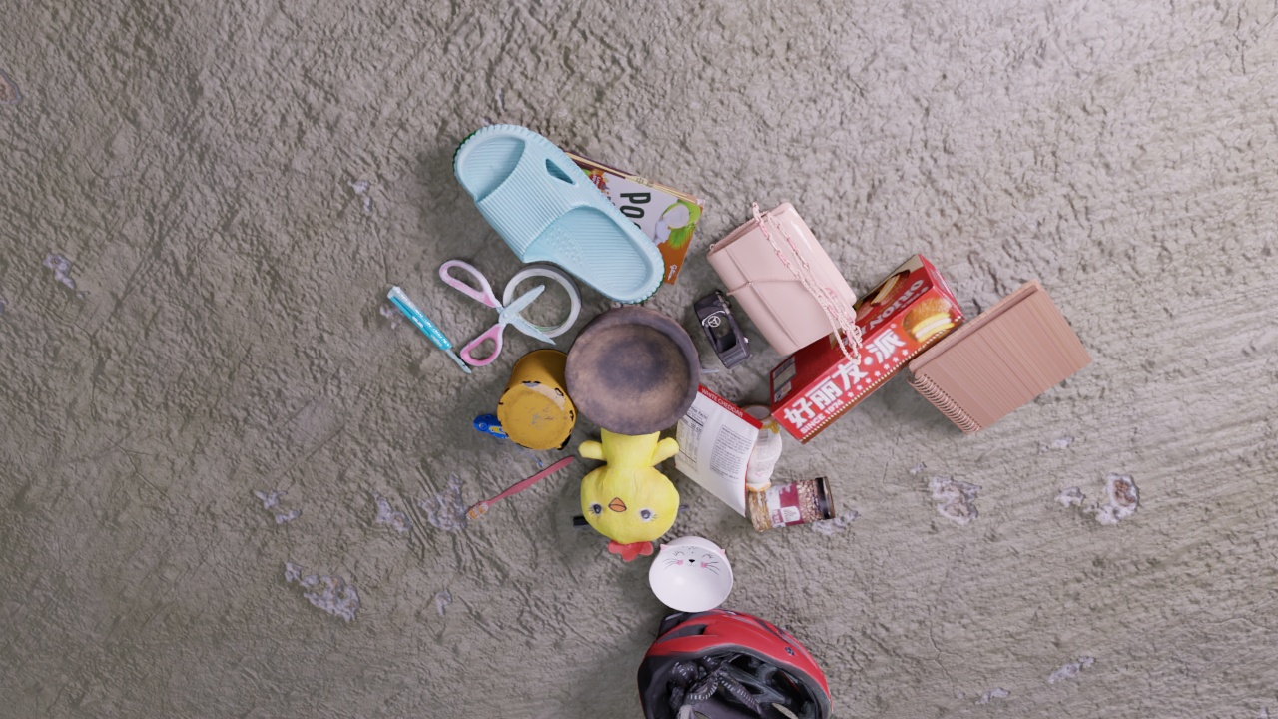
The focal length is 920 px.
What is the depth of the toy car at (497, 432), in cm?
121.8
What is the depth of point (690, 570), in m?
1.24
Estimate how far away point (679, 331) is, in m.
1.14
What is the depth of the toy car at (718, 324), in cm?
109.9
